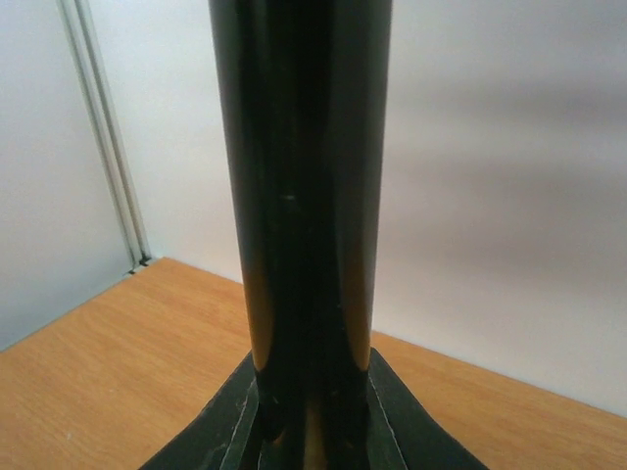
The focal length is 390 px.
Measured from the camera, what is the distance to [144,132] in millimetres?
607

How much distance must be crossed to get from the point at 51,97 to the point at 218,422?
664mm

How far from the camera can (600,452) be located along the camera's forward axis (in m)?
0.372

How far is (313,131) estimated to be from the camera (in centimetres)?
4.4

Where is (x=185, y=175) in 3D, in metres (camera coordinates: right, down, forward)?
(-0.195, -0.088, 0.599)

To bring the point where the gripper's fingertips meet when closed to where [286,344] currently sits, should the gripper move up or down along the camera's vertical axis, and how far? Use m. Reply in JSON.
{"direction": "up", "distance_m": 0.017}

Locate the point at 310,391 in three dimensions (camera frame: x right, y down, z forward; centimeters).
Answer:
(0.0, 2.5, 6.2)

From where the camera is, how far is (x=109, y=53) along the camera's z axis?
571mm

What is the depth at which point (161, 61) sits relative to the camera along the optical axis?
0.525m

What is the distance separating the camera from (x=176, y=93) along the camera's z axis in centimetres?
53.5

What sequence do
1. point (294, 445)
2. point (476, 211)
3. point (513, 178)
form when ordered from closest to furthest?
point (294, 445), point (513, 178), point (476, 211)

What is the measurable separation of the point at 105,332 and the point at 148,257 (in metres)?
0.231

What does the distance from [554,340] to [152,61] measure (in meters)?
0.612

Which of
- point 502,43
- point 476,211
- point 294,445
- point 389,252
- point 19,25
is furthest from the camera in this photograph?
point 19,25

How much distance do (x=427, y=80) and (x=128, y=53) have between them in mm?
434

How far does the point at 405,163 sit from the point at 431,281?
146mm

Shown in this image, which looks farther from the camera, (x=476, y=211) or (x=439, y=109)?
(x=476, y=211)

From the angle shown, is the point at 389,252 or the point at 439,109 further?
the point at 389,252

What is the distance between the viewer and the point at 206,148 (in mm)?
550

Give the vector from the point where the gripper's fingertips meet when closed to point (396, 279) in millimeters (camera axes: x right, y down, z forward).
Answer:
(105, 25, 382)

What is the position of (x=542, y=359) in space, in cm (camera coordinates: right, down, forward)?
(25.8, 14.2, 42.6)

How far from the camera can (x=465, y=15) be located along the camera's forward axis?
32.5 centimetres

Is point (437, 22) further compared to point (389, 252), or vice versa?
point (389, 252)

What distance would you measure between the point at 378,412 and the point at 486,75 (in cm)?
34.8

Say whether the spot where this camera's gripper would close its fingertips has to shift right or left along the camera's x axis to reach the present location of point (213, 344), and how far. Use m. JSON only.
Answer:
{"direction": "left", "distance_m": 0.133}

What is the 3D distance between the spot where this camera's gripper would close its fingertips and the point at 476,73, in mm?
333

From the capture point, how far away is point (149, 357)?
1.645ft
